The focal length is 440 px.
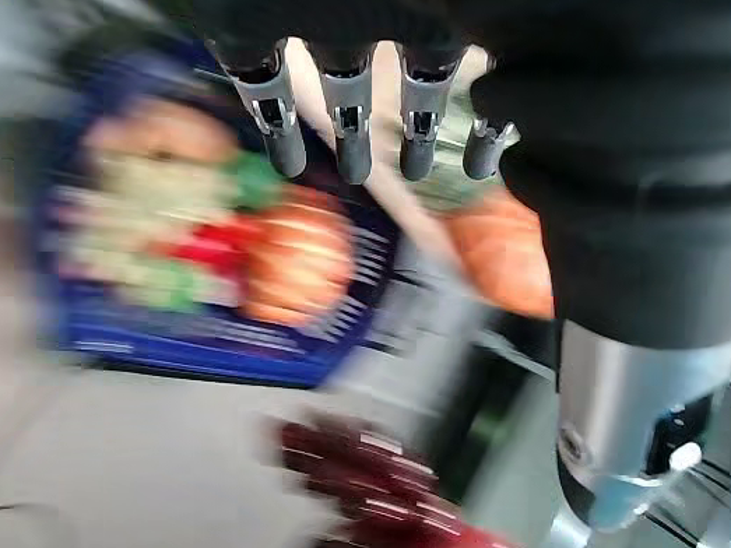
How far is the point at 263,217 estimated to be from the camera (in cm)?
64.5

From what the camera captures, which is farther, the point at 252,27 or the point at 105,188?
the point at 105,188

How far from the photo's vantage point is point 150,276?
556mm

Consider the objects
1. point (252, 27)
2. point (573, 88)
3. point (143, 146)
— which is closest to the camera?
point (573, 88)

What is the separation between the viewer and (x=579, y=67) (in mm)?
52

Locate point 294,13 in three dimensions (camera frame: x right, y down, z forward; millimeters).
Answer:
(-11, -41, 72)

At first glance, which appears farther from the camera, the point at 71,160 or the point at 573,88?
the point at 71,160

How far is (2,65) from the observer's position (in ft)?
1.958

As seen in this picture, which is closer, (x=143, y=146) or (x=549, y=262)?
(x=549, y=262)

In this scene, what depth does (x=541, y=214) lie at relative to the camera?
0.073 m

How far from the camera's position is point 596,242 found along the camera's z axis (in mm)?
65

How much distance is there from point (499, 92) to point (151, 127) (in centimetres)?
54.5

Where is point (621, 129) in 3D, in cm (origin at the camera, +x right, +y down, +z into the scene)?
(3.1, -1.7, 5.2)

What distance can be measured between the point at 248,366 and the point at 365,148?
1.531 feet

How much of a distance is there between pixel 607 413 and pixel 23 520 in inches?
46.96

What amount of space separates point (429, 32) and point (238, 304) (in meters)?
0.651

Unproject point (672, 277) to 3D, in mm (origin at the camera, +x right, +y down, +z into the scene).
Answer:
(44, 1, 61)

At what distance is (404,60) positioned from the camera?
0.422 feet

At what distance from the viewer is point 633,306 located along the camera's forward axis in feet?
0.224

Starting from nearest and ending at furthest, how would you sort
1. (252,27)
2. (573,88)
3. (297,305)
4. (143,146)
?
(573,88) → (252,27) → (143,146) → (297,305)

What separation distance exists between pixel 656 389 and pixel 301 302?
0.604 meters

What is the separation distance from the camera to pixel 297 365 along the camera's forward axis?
65.9 centimetres

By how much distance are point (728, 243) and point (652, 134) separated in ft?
0.064
